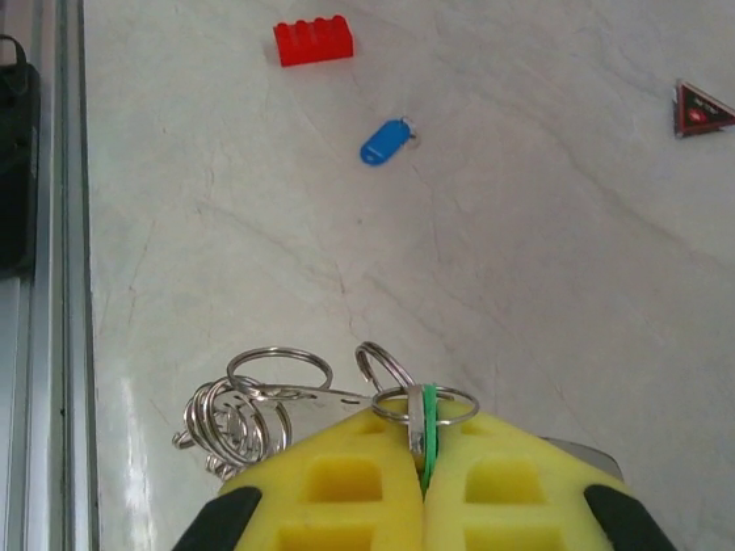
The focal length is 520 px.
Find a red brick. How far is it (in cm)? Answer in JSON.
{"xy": [314, 40], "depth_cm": 43.6}
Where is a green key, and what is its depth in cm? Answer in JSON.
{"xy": [431, 417], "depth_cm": 8.1}
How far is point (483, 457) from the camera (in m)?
0.071
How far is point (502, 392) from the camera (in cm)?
30.3
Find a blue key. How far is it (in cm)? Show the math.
Location: (385, 143)
Opposite edges: (362, 162), (407, 123)
Size in the image = sqrt((407 - 362)^2 + (162 - 123)^2) = 60 px
Physical size ≈ 4.8 cm
Depth = focal length * physical size / size in the image = 520 * 4.8 / 60 = 41.6 cm
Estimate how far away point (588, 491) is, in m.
0.062
